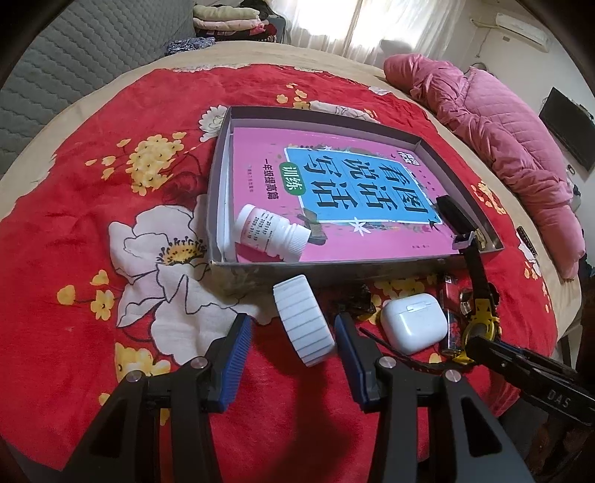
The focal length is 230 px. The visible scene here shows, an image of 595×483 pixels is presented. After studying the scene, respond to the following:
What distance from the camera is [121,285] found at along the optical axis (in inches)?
4.78

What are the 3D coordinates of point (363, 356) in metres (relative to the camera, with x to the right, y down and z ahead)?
(0.027, 0.038, 0.081)

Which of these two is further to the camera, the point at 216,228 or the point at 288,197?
the point at 288,197

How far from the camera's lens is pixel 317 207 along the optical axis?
0.630 feet

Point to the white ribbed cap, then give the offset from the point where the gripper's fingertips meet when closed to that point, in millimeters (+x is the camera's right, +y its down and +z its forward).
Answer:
[303,319], offset (4, -8, -28)

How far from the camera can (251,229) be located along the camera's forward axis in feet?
0.450

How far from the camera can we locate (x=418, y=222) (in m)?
0.212

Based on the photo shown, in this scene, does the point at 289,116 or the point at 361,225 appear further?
the point at 289,116

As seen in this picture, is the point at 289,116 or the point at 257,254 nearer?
the point at 257,254

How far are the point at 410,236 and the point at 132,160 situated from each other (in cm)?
29.6

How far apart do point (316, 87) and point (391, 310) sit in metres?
0.466

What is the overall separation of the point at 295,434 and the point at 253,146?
10.21 inches

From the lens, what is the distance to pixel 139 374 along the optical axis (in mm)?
63

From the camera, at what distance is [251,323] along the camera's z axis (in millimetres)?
117

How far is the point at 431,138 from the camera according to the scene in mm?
405

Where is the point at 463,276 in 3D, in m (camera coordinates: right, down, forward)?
(0.179, 0.018, 0.195)

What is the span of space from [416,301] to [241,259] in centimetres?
13.2

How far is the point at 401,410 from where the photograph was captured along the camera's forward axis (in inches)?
2.02
